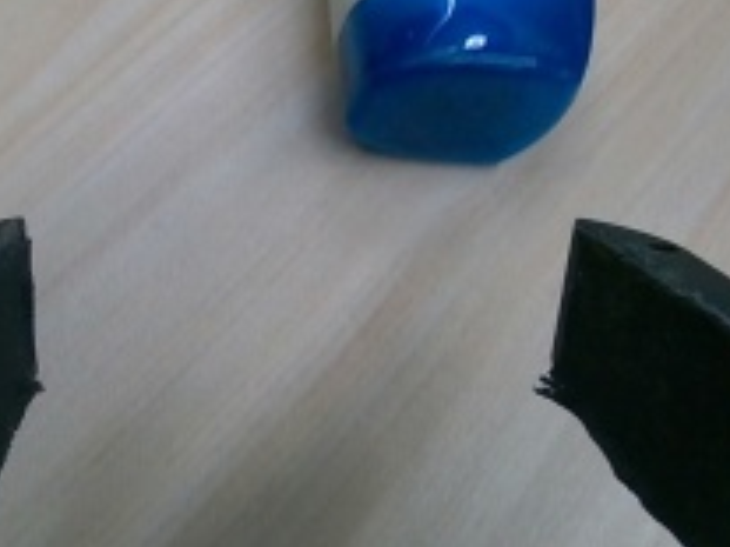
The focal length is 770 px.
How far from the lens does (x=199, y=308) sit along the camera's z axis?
0.14 metres

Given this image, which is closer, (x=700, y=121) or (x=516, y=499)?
(x=516, y=499)

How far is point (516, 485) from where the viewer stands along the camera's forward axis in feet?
0.47

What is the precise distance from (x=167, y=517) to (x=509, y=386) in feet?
0.22

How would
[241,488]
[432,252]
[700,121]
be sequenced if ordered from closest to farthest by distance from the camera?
[241,488] < [432,252] < [700,121]

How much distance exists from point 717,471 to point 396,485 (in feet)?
0.21

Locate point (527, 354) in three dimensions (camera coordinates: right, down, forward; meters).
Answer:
(0.030, 0.015, 0.153)

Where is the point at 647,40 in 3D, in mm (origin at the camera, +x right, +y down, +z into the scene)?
(67, -57, 195)

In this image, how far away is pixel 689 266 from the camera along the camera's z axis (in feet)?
0.30

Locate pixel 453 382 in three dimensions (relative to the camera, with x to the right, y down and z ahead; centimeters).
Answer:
(1.5, 2.0, 14.7)

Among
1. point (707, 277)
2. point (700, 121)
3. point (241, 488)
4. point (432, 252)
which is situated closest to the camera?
point (707, 277)

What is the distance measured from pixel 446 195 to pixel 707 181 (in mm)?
60

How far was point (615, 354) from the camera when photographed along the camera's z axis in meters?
0.09

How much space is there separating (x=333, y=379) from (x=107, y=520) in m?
0.05

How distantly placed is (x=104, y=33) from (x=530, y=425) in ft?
0.39

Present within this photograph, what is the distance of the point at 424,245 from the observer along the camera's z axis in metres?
0.16

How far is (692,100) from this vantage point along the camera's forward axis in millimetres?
190

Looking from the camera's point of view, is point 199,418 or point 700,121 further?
point 700,121

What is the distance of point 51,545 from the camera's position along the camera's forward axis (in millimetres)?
119

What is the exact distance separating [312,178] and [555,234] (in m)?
0.05

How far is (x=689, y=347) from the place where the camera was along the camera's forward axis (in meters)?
0.08

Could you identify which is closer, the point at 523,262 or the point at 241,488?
the point at 241,488

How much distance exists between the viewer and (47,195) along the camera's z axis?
0.14 metres
